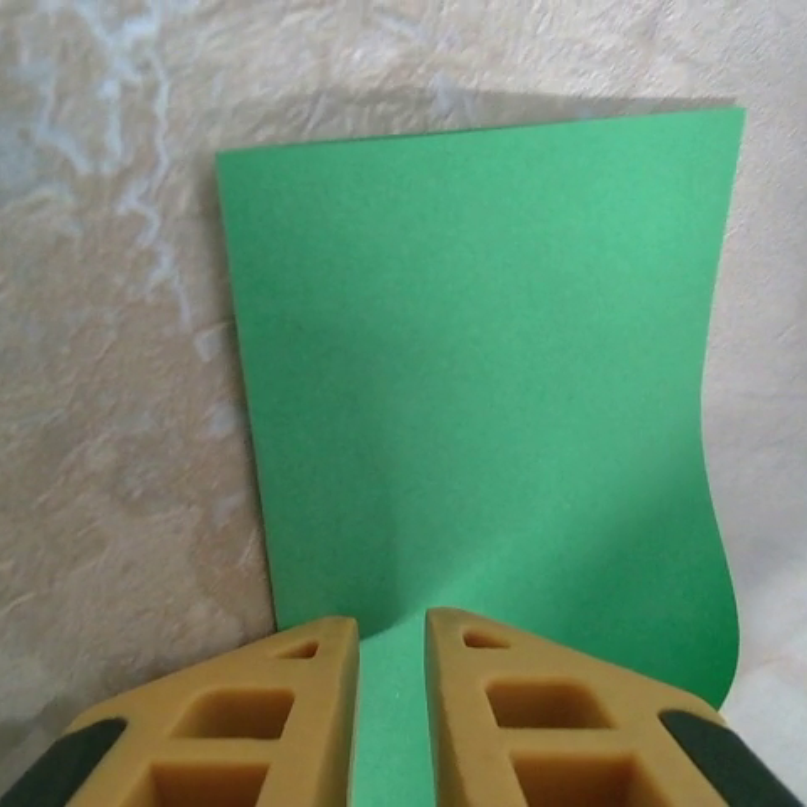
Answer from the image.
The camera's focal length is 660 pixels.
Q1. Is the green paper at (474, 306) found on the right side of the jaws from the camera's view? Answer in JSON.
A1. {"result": true}

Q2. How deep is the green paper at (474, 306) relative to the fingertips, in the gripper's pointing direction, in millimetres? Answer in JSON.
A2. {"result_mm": 16}

